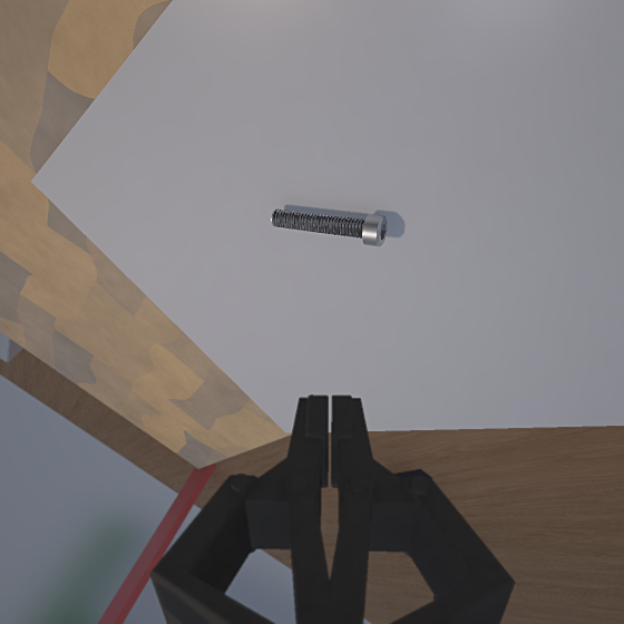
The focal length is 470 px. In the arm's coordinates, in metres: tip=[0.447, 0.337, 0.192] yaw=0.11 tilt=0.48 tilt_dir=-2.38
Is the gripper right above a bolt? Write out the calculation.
Bolt: at (334, 224)
Spot straight below the gripper: (442, 175)
Offset right in the image: about -0.056 m
Offset up in the image: about -0.038 m
Image right, in the arm's axes = (cos(yaw), sin(yaw)) = (cos(0.11), sin(0.11)) = (0.994, 0.110)
Image up, in the arm's axes = (-sin(yaw), cos(yaw)) = (-0.110, 0.994)
Move = offset right * image right + offset up * image up = -0.056 * (0.994, 0.110) + (-0.038) * (-0.110, 0.994) = (-0.051, -0.044) m
Goal = tip + move = (0.447, 0.337) + (-0.051, -0.044) = (0.396, 0.293) m
Length of the move = sqrt((-0.051)^2 + (-0.044)^2) = 0.067 m
Lined up (within 0.02 m)? 0.067 >= 0.02, so no
